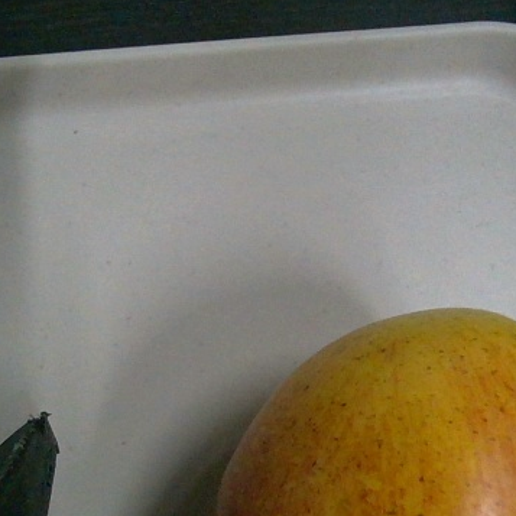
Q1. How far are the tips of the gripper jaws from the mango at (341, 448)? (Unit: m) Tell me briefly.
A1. From the end effector fingertips to the mango at (341, 448) it is 0.033 meters.

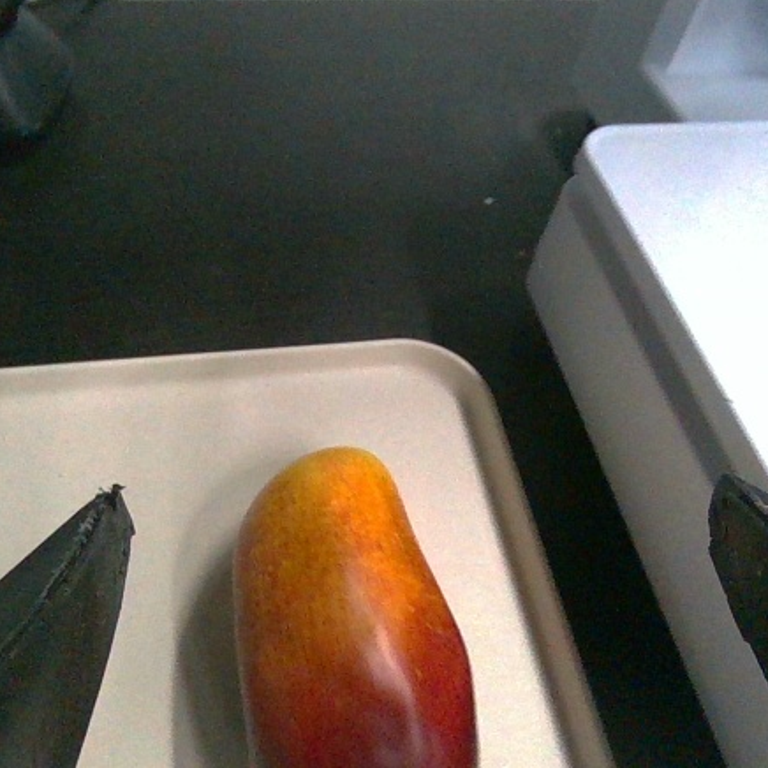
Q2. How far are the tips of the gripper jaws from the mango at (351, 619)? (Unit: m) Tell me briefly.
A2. From the end effector fingertips to the mango at (351, 619) it is 0.083 meters.

